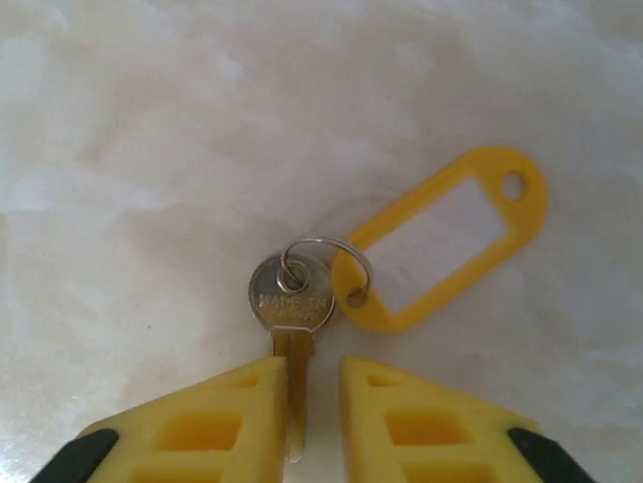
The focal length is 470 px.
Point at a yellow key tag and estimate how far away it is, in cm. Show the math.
Position in the image: (477, 212)
Endpoints: (341, 308), (537, 169)
Span in the image = √((537 − 341)² + (308 − 169)²) = 240 px
Actual span ≈ 5.0 cm
Distance = focal length × actual span / span in the image = 470 × 5.0 / 240 = 9.8 cm
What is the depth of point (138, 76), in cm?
9.8
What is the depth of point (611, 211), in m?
0.10
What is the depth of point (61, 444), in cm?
9.7
